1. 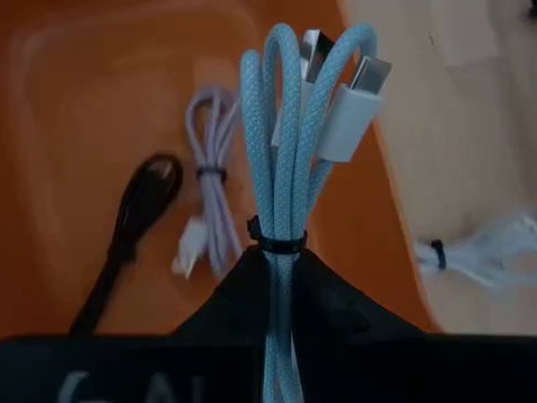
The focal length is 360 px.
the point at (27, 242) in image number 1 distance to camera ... 18.5 centimeters.
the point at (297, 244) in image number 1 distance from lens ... 9.3 centimeters.
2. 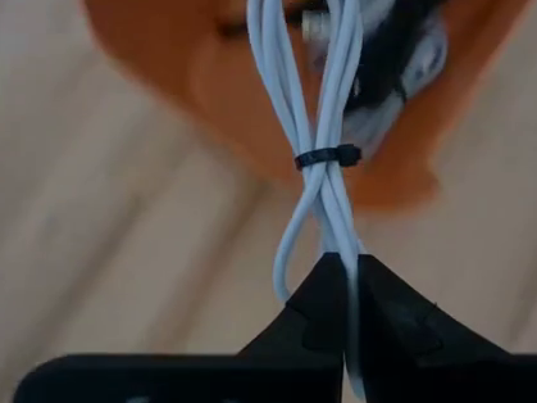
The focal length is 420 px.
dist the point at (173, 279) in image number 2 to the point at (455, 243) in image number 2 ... 20.5 centimeters.
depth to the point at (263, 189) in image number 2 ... 30.0 centimeters.
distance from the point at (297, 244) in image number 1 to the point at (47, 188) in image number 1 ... 16.8 centimeters.
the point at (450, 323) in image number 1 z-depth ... 23.7 centimeters.
